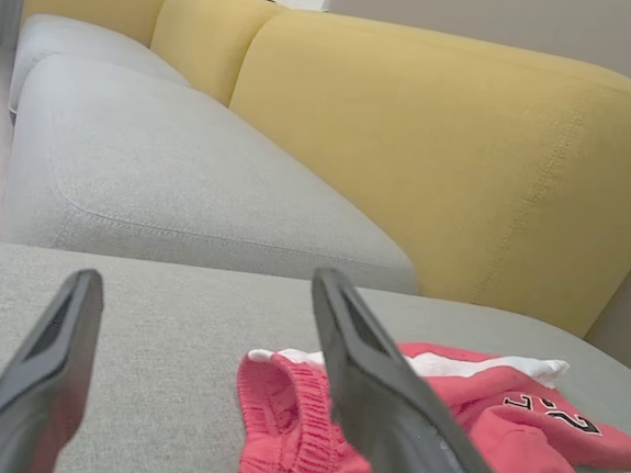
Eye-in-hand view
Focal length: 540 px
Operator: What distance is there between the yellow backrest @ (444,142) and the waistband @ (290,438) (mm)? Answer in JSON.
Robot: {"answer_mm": 749}
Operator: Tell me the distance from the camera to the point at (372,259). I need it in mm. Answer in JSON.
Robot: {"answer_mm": 770}
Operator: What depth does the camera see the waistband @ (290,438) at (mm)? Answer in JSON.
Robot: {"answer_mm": 231}
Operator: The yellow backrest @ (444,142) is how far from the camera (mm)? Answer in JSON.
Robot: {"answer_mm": 910}
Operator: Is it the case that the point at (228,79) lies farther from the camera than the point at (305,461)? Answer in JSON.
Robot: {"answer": true}
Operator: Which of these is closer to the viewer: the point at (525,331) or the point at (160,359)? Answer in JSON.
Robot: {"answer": "point at (160,359)"}
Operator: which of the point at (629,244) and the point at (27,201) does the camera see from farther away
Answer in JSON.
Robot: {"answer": "point at (629,244)"}
